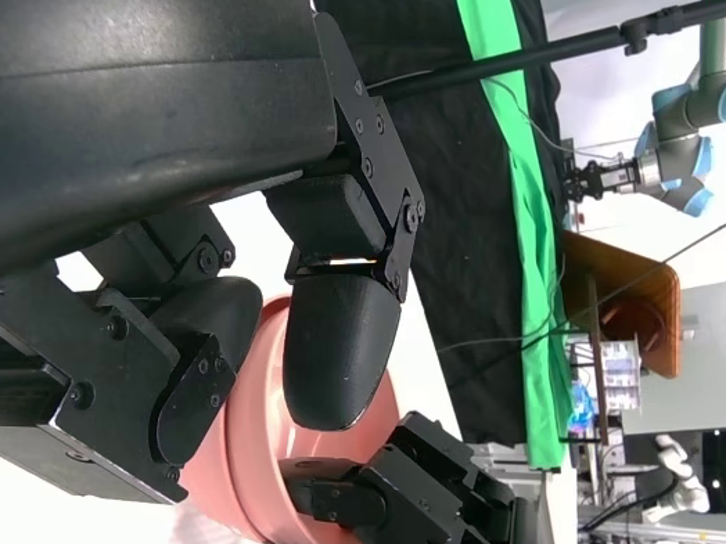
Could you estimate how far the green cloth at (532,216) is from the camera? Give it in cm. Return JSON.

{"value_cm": 91.5}

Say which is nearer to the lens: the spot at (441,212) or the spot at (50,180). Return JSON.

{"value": "spot at (50,180)"}

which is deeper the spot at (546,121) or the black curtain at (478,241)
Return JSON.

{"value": "spot at (546,121)"}

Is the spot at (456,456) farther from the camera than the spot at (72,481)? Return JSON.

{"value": true}

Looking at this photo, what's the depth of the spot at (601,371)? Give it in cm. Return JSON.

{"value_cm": 101.2}

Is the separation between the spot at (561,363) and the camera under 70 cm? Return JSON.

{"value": false}

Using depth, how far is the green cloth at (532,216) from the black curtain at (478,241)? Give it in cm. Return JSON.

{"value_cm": 10.5}

